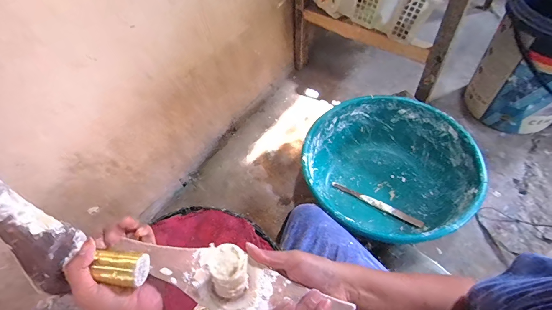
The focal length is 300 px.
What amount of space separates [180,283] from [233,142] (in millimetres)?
730

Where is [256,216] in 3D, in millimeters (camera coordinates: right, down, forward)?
(-56, 182, 890)

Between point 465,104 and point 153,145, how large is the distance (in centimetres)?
101.6

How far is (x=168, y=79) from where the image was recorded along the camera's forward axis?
29.27 inches

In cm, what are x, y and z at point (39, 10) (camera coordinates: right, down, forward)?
(-37.6, -23.0, 47.6)

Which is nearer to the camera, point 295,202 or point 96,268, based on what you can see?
point 96,268

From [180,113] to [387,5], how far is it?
0.62 meters

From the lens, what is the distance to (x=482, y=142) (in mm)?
977

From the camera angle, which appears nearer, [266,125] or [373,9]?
[373,9]

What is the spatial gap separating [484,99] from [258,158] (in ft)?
2.48

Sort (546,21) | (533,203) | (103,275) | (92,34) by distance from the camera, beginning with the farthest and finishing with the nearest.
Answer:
(533,203) → (546,21) → (92,34) → (103,275)

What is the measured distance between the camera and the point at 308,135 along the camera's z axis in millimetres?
828

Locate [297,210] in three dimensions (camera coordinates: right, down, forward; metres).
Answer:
(0.050, 0.129, 0.699)

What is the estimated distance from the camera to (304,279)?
0.35 m

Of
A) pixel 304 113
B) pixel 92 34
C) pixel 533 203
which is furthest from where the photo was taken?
pixel 304 113

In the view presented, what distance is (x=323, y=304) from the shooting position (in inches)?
13.12

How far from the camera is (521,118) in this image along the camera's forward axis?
93.6 cm

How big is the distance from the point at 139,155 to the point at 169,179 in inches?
5.76

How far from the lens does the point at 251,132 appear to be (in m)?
1.07

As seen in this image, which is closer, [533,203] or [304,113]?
[533,203]

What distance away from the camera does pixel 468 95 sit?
1011 millimetres

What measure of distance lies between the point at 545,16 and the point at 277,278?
85.5 cm

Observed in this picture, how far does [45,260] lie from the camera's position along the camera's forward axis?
286mm
